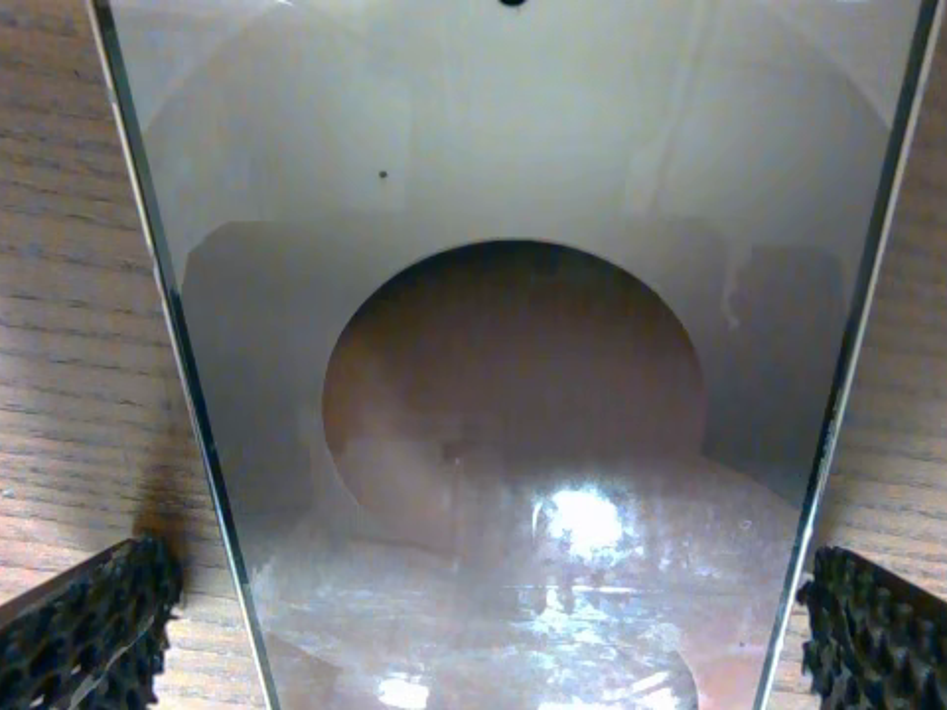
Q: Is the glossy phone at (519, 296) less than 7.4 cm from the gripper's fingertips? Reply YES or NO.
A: YES
